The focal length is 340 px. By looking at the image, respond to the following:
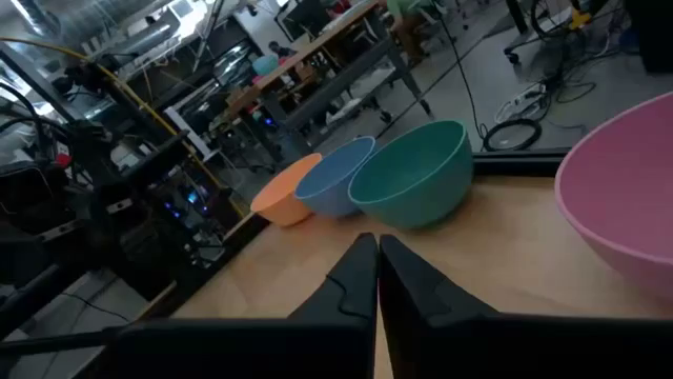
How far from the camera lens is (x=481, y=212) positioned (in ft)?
1.14

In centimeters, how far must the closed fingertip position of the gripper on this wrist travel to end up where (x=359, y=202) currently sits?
25.3

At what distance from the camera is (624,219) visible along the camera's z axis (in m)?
0.22

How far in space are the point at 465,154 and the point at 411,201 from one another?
0.235 ft

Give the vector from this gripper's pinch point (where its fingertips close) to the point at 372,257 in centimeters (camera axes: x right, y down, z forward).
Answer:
(-0.2, -0.2, -2.4)

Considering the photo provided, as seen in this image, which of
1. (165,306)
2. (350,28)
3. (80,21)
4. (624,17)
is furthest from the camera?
(80,21)

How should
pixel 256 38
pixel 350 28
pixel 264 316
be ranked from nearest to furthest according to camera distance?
pixel 264 316
pixel 350 28
pixel 256 38

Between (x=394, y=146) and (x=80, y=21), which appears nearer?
(x=394, y=146)

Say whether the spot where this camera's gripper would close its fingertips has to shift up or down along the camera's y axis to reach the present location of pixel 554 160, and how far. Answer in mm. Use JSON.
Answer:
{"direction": "up", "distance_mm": 48}

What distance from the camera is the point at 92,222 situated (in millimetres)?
376

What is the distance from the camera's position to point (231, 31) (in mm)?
4538

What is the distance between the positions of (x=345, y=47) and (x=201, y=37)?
2490 mm

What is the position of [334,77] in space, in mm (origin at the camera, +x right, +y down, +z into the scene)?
(-31, -842, 2523)

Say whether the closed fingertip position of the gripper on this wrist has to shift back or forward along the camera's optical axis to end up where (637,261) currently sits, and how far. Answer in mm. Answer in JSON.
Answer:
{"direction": "forward", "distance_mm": 44}

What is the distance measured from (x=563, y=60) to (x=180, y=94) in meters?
4.14

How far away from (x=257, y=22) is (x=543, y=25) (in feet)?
11.35

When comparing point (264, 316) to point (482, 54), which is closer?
point (264, 316)

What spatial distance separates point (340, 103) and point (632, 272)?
109.47 inches

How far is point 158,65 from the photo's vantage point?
427.9 centimetres

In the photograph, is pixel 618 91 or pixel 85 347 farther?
pixel 618 91

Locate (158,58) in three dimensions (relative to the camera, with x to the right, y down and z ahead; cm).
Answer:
(-225.3, -165.6, 422.3)

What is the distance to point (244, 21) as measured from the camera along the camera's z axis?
4480 millimetres

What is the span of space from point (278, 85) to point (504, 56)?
2.06m

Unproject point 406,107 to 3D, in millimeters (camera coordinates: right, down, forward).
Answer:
(686, -850, 3479)

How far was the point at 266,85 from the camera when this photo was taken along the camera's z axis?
2.19m

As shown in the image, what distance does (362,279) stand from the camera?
73 mm

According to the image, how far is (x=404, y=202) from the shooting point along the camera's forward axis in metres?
0.34
